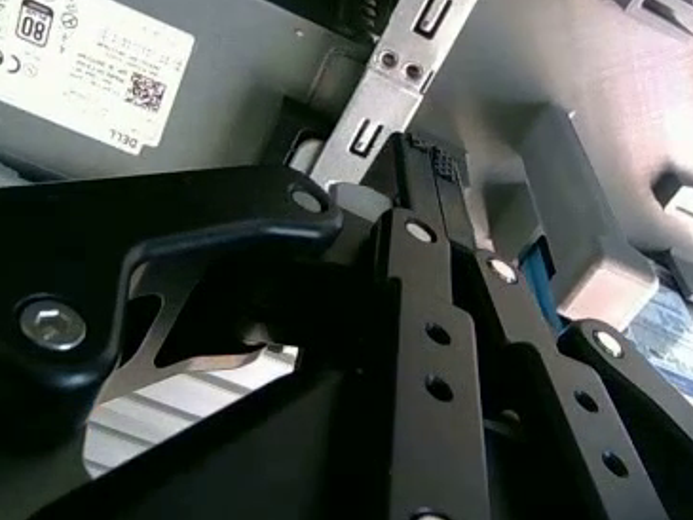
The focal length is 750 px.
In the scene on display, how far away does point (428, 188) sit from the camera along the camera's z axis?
14.5 cm

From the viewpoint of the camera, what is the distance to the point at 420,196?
141mm

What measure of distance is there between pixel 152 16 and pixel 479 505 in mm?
170

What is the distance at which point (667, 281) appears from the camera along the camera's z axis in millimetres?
394

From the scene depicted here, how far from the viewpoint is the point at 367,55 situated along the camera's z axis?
203mm

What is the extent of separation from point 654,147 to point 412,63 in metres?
0.234

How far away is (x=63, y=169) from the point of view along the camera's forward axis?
9.02 inches

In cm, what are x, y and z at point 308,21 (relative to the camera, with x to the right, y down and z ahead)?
(-1.0, -6.4, 20.0)

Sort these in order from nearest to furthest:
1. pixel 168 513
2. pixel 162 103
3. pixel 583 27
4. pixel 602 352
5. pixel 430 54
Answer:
pixel 168 513, pixel 602 352, pixel 430 54, pixel 162 103, pixel 583 27

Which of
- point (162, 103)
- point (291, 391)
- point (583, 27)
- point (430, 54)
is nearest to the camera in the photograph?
point (291, 391)

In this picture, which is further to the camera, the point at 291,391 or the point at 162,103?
the point at 162,103

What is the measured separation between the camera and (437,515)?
68 mm

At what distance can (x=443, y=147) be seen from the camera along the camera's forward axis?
0.374 metres

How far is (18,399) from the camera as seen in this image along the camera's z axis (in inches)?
2.79

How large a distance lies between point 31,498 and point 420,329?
0.154ft

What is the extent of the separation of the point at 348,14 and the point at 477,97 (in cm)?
16.4

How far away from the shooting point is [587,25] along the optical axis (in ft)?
1.133

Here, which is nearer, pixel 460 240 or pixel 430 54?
pixel 460 240

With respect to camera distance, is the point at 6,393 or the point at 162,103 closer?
the point at 6,393

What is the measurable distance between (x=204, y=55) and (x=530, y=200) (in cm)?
22.1

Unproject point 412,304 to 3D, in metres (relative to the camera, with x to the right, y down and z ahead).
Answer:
(0.009, 0.006, 0.099)

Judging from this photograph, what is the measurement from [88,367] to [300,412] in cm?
2.4

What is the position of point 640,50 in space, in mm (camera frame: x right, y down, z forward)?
(140, -100, 350)
